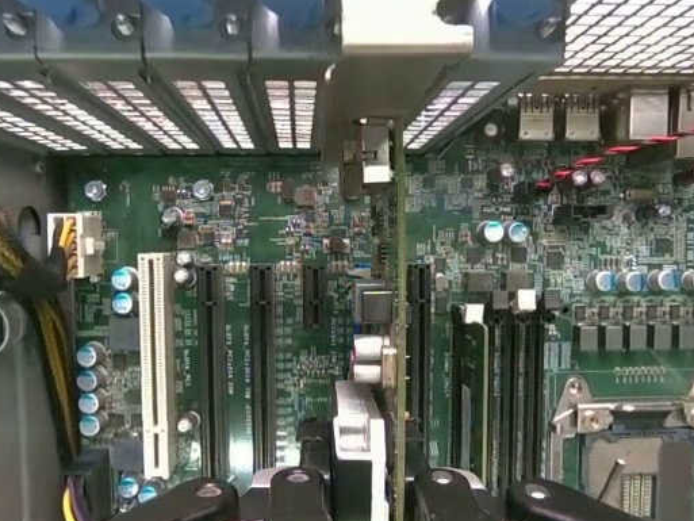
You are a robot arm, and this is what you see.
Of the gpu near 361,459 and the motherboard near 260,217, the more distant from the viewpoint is the motherboard.
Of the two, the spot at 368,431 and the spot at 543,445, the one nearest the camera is the spot at 368,431.
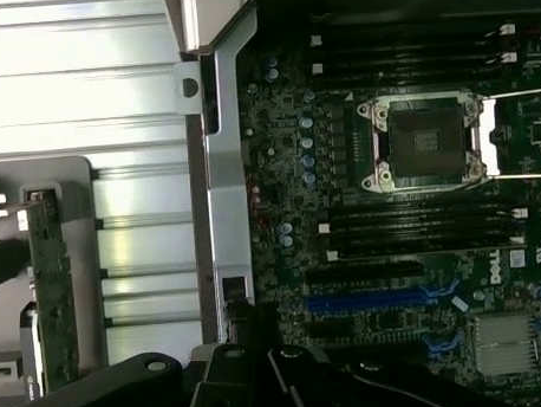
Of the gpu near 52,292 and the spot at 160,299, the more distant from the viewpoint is the spot at 160,299.
